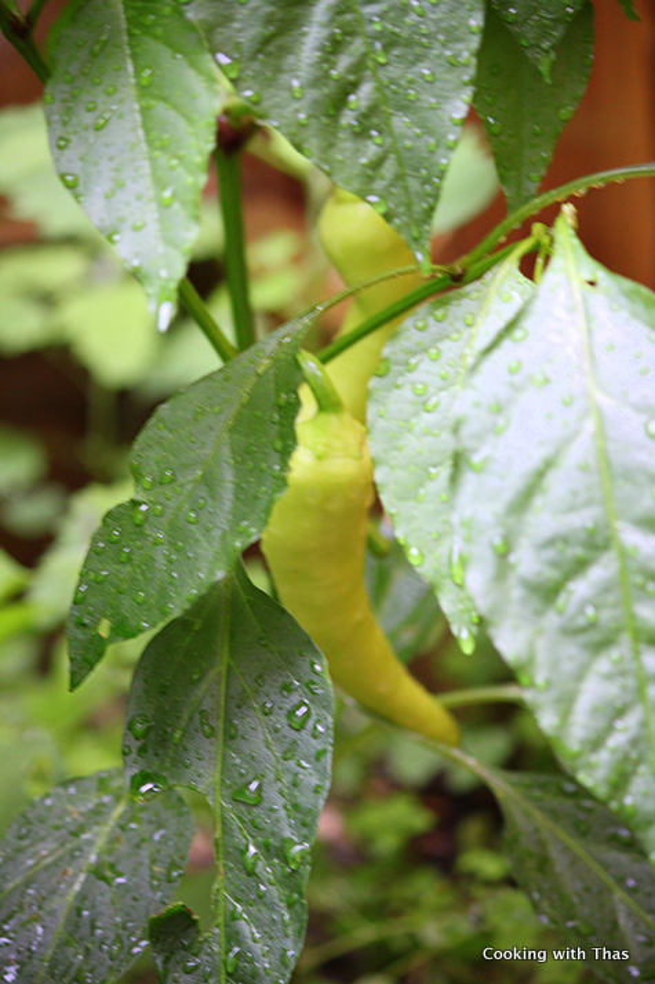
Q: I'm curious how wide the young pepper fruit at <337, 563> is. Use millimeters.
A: 26
